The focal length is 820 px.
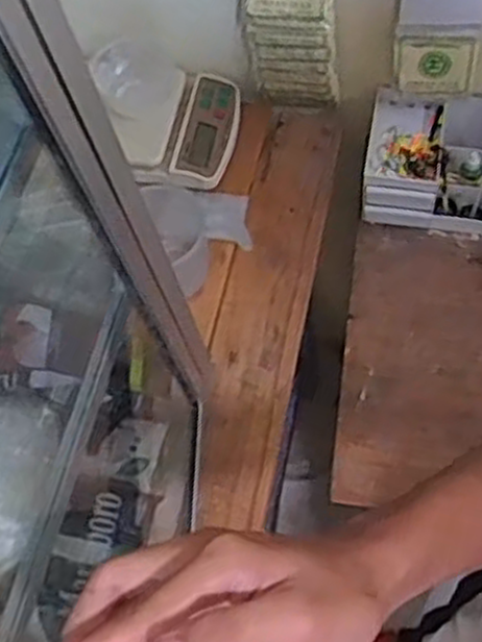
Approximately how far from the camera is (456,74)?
90.1 centimetres

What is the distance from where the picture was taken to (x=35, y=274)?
0.864 metres

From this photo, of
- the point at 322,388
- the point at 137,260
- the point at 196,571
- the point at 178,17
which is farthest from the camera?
the point at 322,388

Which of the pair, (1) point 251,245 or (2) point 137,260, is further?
(1) point 251,245

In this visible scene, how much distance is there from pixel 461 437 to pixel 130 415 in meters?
0.359

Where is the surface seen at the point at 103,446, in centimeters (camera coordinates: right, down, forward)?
(-12.7, 11.6, 79.1)

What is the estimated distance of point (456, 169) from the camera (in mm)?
976

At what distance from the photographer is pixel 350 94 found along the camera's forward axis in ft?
3.302

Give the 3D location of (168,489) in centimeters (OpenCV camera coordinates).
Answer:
(-6.6, 15.4, 78.2)

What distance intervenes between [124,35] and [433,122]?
0.387 metres

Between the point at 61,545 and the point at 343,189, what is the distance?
644mm

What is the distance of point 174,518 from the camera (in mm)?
781

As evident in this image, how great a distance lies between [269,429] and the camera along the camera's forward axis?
33.42 inches

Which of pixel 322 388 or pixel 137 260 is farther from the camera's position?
pixel 322 388

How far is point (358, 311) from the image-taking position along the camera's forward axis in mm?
967

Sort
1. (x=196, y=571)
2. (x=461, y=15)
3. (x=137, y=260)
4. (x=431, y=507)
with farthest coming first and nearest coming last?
(x=461, y=15) → (x=137, y=260) → (x=431, y=507) → (x=196, y=571)

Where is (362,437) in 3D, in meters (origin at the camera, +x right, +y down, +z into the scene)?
(0.135, 0.127, 0.908)

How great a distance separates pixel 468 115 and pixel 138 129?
1.428 feet

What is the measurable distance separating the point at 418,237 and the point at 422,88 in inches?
7.30

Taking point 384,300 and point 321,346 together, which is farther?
point 321,346

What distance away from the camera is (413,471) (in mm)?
882

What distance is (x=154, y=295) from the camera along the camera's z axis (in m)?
0.624

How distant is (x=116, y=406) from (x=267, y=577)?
1.435ft
